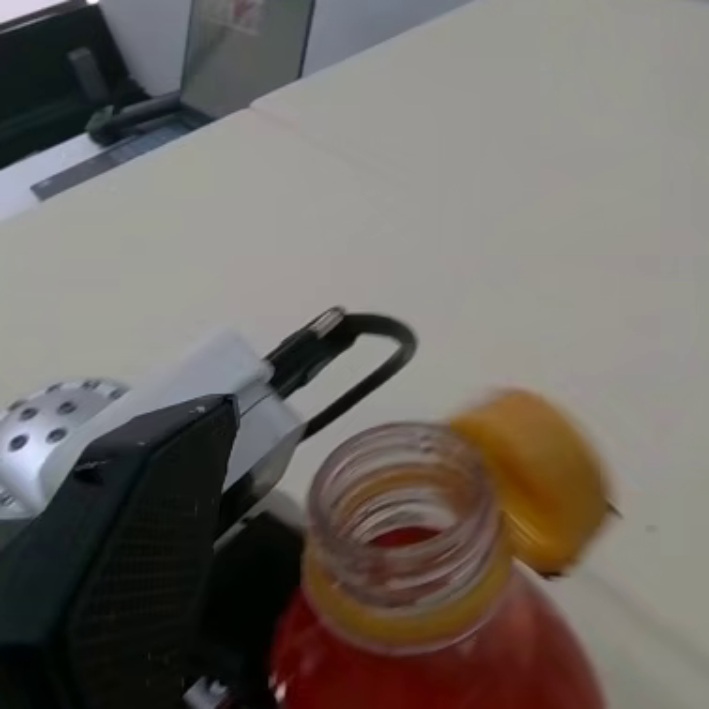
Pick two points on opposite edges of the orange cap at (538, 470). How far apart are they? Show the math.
Actual size ≈ 3.1 cm
Endpoints: (500, 390), (580, 556)
Size in the image = √((580 - 500)² + (556 - 390)²) = 184 px
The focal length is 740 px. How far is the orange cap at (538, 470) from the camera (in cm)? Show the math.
Depth = focal length · actual size / size in the image = 740 · 3.1 / 184 = 12.5 cm
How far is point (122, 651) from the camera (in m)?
0.065
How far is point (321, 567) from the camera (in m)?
0.109
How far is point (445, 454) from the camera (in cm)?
11.6
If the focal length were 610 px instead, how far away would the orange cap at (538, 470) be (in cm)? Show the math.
Depth = focal length · actual size / size in the image = 610 · 3.1 / 184 = 10.3 cm
